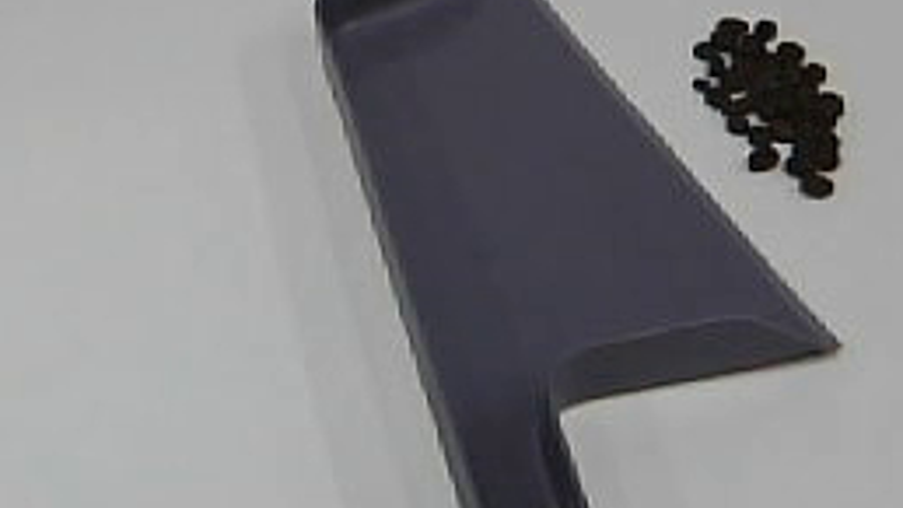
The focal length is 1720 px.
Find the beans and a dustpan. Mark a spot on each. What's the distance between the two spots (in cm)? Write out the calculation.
Beans: pixel (771, 99), depth: about 56.9 cm
Dustpan: pixel (547, 310), depth: about 51.5 cm
Difference in the image plane: about 11.1 cm
Depth difference = 56.9 - 51.5 = 5.4 cm
Distance = sqrt(difference in the image plane^2 + depth difference^2) = sqrt(11.1^2 + 5.4^2) = 12.3 cm
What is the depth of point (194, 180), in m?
0.574
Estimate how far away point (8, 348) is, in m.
0.528
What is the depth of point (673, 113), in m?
0.573
